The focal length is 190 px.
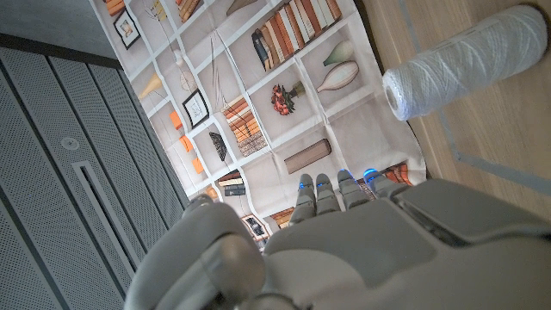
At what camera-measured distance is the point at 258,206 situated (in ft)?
2.377

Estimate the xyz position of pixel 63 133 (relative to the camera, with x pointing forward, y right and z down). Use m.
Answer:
(1.090, -1.217, -0.165)

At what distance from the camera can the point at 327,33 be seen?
53.4cm

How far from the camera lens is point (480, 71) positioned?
0.155 m

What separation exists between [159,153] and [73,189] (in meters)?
0.596

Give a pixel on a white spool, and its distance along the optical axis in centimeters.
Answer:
[465, 59], 15.5 centimeters

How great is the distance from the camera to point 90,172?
1.143 m

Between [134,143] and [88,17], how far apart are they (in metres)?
0.725

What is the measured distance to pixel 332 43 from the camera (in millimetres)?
543

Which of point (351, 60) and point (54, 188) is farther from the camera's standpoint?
point (54, 188)

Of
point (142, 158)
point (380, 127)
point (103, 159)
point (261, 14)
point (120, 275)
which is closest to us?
point (380, 127)

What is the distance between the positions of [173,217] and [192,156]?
37.78 inches

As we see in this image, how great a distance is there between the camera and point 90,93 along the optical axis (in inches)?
50.46

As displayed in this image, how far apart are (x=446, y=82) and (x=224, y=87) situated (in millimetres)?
643

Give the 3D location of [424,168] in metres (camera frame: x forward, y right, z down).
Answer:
(0.508, 0.393, 0.010)

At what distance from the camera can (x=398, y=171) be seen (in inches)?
21.24

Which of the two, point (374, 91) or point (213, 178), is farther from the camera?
point (213, 178)

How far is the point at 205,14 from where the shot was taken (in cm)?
65.9
